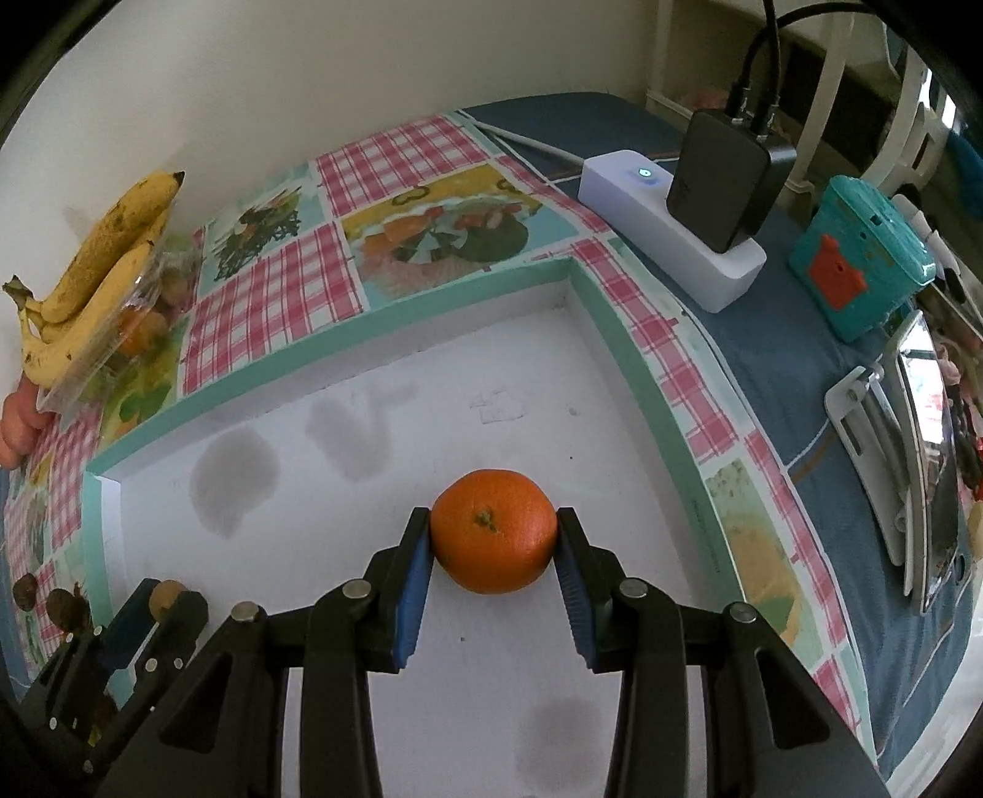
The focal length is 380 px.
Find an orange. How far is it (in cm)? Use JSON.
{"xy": [493, 525], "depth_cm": 10.1}
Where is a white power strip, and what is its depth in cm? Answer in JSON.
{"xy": [622, 186], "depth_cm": 16.9}
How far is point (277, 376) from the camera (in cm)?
14.9
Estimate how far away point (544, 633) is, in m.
0.118
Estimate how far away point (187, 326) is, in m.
0.196
